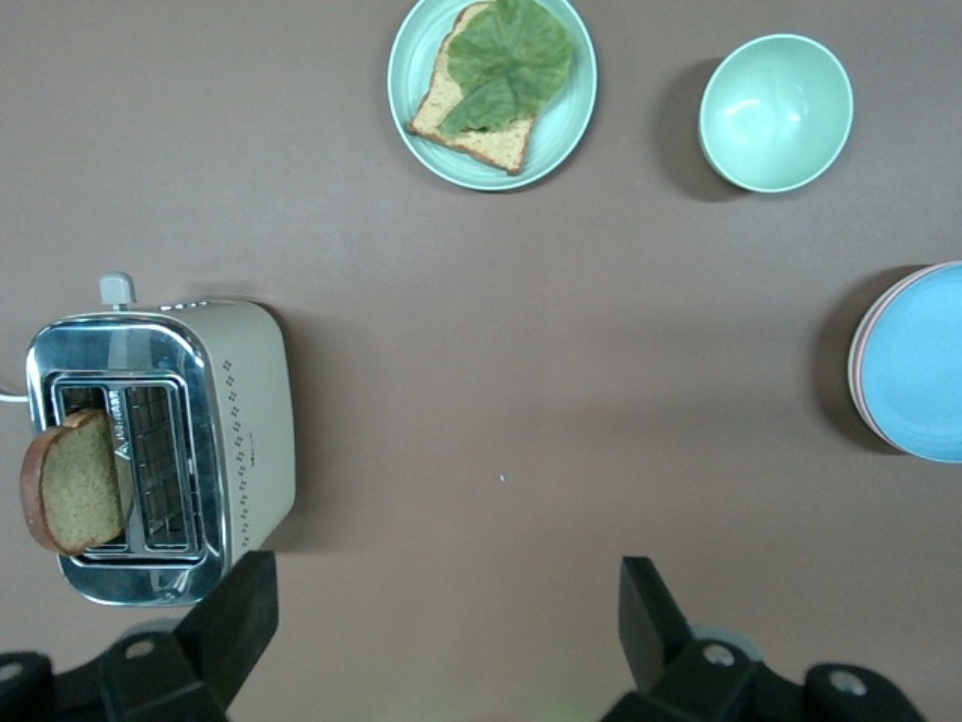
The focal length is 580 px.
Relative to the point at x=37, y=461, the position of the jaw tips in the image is lower.
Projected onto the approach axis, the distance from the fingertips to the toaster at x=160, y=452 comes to 32.9 centimetres.
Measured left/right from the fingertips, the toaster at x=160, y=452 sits 26.9 centimetres to the left.
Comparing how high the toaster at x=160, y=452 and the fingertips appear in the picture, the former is higher.
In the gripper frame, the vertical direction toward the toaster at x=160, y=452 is down.
